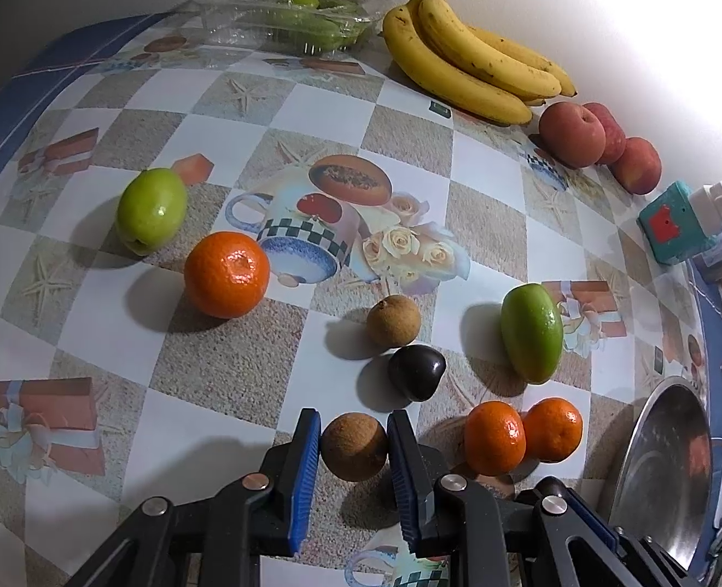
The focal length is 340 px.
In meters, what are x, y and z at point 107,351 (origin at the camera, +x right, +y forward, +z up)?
(-0.130, 0.135, -0.026)

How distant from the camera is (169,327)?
14.8cm

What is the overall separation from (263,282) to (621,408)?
0.270m

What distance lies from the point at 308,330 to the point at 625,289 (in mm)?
284

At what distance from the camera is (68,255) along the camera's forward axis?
0.147 meters

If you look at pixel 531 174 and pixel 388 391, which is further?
pixel 531 174

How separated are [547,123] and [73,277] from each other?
41.6 centimetres

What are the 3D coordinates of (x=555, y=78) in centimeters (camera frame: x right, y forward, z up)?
(20.1, 25.3, 22.9)

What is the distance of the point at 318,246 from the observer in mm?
184

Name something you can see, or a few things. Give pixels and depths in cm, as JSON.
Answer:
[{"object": "small brown round fruit", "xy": [354, 454], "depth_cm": 10.4}, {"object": "green fruit", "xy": [151, 210], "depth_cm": 13.7}]

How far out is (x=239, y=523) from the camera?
0.183 feet

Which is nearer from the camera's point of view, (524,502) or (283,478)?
(283,478)

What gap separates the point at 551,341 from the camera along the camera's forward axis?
159mm

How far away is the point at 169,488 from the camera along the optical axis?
4.61 inches

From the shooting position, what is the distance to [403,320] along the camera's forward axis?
154mm

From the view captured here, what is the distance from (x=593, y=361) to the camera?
201 mm

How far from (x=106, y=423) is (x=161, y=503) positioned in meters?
0.101

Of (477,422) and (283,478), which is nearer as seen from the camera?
(283,478)
